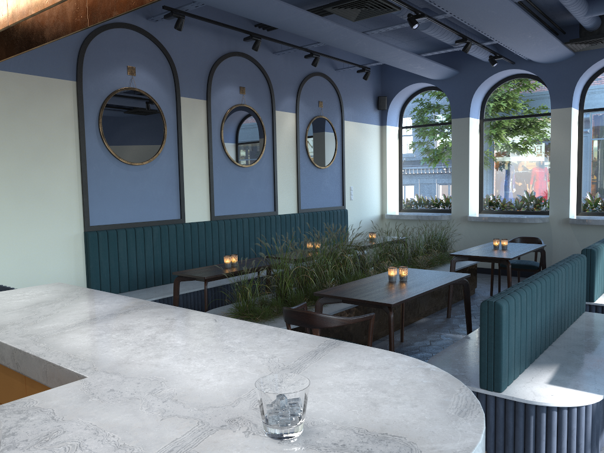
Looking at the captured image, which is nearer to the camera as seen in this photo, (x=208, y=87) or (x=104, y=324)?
(x=104, y=324)

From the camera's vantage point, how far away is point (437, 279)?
14.8ft

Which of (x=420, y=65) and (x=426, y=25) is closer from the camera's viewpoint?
(x=426, y=25)

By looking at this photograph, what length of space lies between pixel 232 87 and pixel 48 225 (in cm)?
303

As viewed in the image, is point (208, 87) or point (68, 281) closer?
point (68, 281)

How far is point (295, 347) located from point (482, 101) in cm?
871

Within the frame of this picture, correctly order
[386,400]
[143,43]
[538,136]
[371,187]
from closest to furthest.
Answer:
[386,400], [143,43], [538,136], [371,187]

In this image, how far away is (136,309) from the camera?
2126 millimetres

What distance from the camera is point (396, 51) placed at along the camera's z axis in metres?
7.36

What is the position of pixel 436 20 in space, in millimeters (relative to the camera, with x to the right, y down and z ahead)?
(1568, -2409, 6112)

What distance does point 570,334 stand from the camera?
3.87 m

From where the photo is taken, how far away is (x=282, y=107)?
777 cm

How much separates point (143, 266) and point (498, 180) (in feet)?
20.8

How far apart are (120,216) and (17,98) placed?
1.53 meters

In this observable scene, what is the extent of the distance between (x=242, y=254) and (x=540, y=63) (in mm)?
5505

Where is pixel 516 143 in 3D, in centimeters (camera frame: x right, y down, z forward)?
(368, -143, 898)

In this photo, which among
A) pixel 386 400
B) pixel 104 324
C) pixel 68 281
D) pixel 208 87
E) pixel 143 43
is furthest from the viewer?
pixel 208 87

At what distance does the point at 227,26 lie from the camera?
6155 mm

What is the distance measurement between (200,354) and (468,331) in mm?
3748

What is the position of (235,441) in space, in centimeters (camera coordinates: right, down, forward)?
(-13, 42, 102)

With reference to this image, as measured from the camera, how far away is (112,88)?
18.4ft

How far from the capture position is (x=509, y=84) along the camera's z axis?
898cm

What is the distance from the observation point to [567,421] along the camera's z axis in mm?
2735
